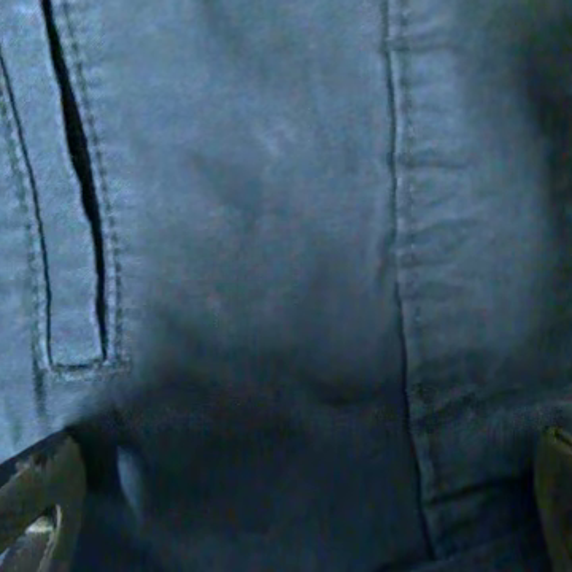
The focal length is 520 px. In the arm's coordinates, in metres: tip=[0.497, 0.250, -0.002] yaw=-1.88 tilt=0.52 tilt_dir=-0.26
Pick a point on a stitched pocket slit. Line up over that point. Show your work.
Stitched pocket slit: pixel (72, 175)
Where the gripper would land: (303, 467)
Gap right in the picture ≈ -0.045 m
Gap up in the picture ≈ 0.056 m
Picture right, in the arm's axes = (cos(yaw), sin(yaw)) = (cos(-1.88), sin(-1.88)) = (-0.304, -0.953)
Picture up, in the arm's axes = (-sin(yaw), cos(yaw)) = (0.953, -0.304)
Move = gap right × picture right + gap up × picture up = -0.045 × (-0.304, -0.953) + 0.056 × (0.953, -0.304) = (0.067, 0.026) m
Goal = tip + move = (0.497, 0.250) + (0.067, 0.026) = (0.564, 0.276) m
Length of the move = √(0.067² + 0.026²) = 0.072 m
Lined up before the move (within 0.02 m)? 0.072 ≥ 0.02, so no
